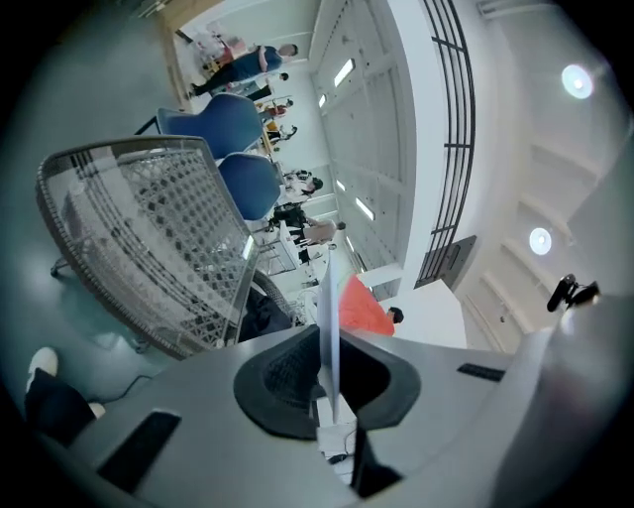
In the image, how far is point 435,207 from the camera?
6.170ft

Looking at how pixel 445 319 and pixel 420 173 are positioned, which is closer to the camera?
pixel 420 173

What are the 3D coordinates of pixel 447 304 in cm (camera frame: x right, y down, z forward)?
(297.0, 121.7, 273.6)

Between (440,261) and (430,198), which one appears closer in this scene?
(430,198)

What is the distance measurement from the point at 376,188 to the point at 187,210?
3.733 meters

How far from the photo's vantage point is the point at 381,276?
110.46 inches

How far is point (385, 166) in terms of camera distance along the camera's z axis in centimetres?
259.7

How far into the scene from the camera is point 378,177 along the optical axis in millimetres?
2847

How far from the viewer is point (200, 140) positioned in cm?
43.4

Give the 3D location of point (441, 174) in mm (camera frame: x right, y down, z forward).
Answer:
(1648, -1045, 1549)

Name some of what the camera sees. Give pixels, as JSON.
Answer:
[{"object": "plate", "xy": [329, 299]}, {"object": "slice", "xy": [364, 309]}]

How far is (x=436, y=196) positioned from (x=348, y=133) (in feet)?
11.101

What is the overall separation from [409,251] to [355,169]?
10.035ft

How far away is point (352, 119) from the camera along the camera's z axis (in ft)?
10.069

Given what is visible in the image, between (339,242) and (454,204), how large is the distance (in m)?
5.214

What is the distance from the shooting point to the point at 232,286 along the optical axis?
0.492m

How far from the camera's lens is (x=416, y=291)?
10.494ft

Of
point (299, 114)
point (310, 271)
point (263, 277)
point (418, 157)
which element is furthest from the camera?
point (310, 271)
